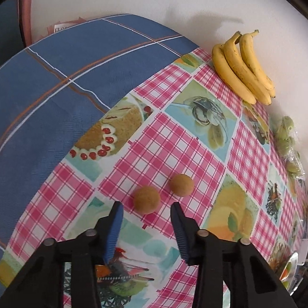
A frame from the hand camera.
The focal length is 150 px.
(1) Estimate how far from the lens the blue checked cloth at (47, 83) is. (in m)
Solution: Roughly 0.150 m.
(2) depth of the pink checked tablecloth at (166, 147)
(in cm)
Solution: The camera is 17.5 cm from the pink checked tablecloth at (166, 147).
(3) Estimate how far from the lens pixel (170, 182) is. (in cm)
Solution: Depth: 15.0 cm.
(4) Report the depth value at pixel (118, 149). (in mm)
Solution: Somewhere near 154 mm.
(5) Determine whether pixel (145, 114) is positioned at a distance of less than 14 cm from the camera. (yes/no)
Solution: No
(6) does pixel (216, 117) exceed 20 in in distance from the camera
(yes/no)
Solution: No
